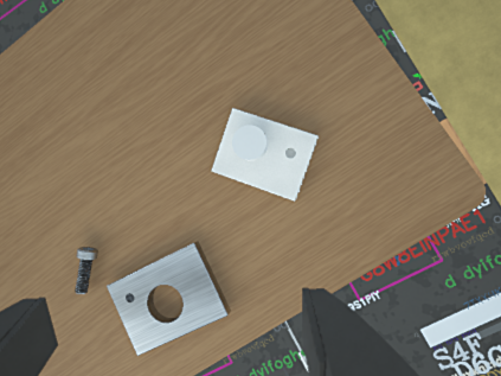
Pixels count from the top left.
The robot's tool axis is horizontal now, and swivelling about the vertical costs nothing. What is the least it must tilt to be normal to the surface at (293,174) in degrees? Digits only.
90

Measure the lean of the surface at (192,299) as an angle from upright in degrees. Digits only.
90

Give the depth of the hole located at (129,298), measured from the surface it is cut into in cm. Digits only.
0.7

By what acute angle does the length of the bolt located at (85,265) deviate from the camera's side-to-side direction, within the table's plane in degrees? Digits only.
80

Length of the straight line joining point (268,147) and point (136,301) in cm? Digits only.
15.3

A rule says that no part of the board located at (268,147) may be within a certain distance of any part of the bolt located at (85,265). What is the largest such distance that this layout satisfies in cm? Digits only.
11.3

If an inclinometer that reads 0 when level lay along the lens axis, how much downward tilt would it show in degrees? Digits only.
80

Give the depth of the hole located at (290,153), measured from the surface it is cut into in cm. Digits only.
0.4

